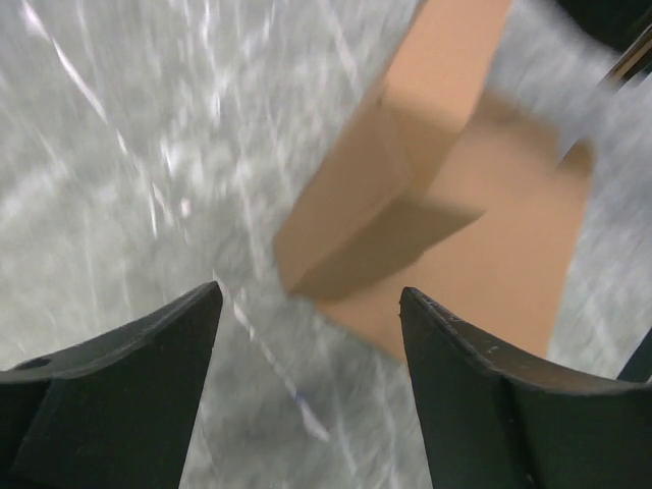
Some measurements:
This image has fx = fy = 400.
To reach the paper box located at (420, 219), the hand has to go right.
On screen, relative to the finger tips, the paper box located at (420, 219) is higher.
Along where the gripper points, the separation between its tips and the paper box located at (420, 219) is 0.008 meters.
